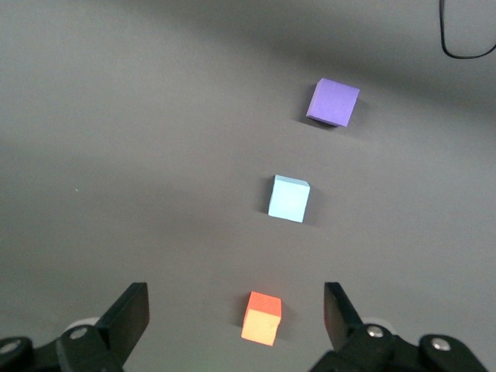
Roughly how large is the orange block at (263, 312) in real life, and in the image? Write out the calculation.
Real size ≈ 8.3 cm
Opposite edges: (256, 341), (268, 296)
Size in the image = √((268 - 256)² + (341 - 296)²) = 47 px
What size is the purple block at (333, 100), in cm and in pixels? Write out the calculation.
Real size ≈ 6.3 cm
Opposite edges: (326, 123), (339, 83)
Size in the image = √((339 - 326)² + (123 - 83)²) = 42 px
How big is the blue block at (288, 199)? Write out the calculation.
Real size ≈ 7.0 cm
Opposite edges: (284, 219), (293, 179)
Size in the image = √((293 - 284)² + (219 - 179)²) = 41 px
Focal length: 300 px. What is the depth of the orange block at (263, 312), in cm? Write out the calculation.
Depth = focal length × real size / size in the image = 300 × 8.3 / 47 = 53.0 cm
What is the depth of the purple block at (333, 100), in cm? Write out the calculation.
Depth = focal length × real size / size in the image = 300 × 6.3 / 42 = 45.0 cm
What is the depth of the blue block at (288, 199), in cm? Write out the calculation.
Depth = focal length × real size / size in the image = 300 × 7.0 / 41 = 51.2 cm
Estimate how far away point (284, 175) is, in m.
0.554
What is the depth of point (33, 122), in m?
0.572
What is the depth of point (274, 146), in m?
0.545
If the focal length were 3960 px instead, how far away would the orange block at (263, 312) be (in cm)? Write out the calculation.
Depth = focal length × real size / size in the image = 3960 × 8.3 / 47 = 699.3 cm
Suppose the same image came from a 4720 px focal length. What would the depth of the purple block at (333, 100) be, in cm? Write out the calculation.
Depth = focal length × real size / size in the image = 4720 × 6.3 / 42 = 708.0 cm
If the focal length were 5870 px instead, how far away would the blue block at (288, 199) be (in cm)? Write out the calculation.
Depth = focal length × real size / size in the image = 5870 × 7.0 / 41 = 1002.2 cm
